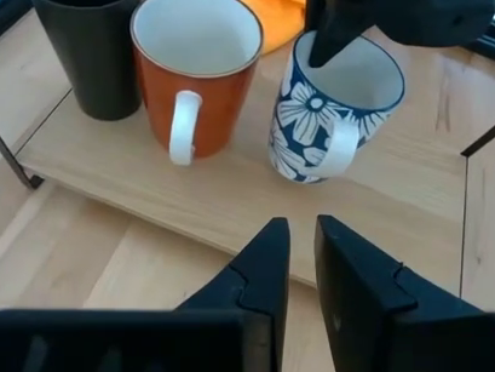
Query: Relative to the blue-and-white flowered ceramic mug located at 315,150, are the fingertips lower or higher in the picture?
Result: lower
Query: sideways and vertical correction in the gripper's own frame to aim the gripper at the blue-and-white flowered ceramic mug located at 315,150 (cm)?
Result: 2.9 to the right, 3.0 down
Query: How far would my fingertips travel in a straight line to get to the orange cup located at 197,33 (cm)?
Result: 24.7
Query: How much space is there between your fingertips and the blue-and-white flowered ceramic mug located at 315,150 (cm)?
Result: 18.7
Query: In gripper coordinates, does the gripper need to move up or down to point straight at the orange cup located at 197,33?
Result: up
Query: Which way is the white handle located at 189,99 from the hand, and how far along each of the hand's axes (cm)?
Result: 5.9 to the left, 1.1 up, 16.7 forward
